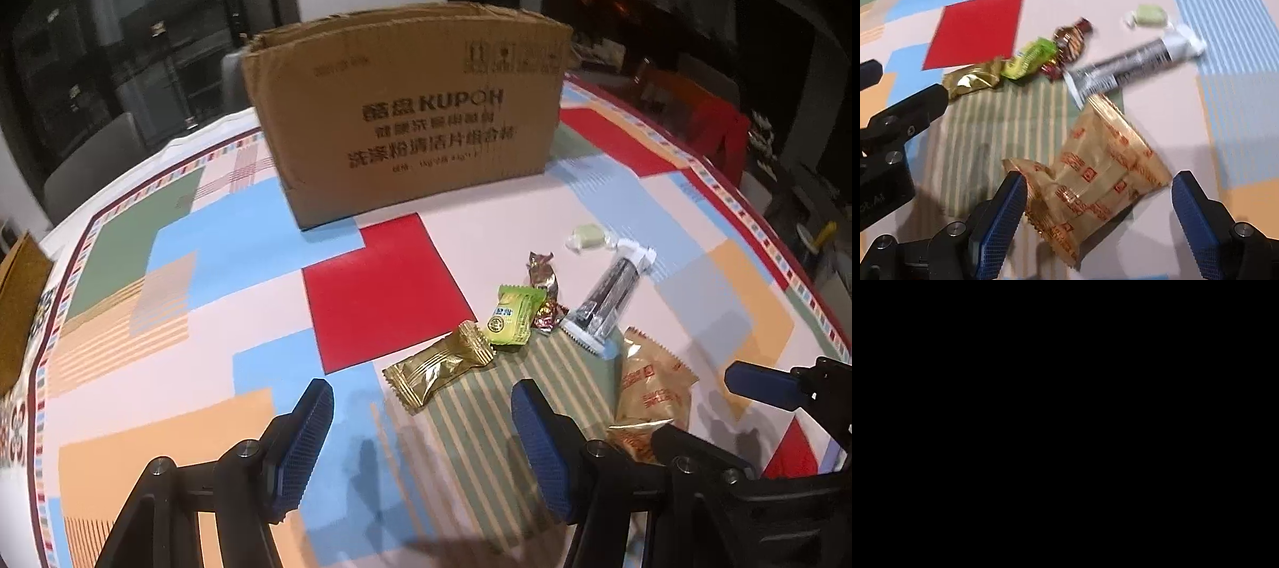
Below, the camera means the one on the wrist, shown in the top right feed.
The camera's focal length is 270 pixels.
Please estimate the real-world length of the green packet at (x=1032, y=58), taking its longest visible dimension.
Approximately 45 mm.
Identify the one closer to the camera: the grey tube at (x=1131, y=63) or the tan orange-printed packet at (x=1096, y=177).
The tan orange-printed packet.
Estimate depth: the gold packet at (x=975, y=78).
Approximately 194 mm.
